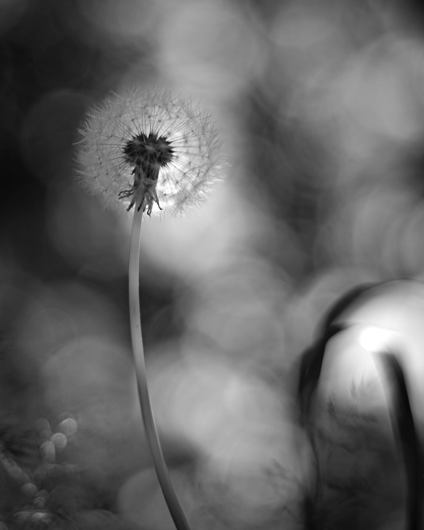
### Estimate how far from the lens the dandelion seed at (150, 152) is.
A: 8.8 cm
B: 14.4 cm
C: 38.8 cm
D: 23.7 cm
B

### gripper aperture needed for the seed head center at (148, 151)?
1.4 cm

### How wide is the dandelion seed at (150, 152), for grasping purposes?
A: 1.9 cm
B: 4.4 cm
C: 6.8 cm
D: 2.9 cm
B

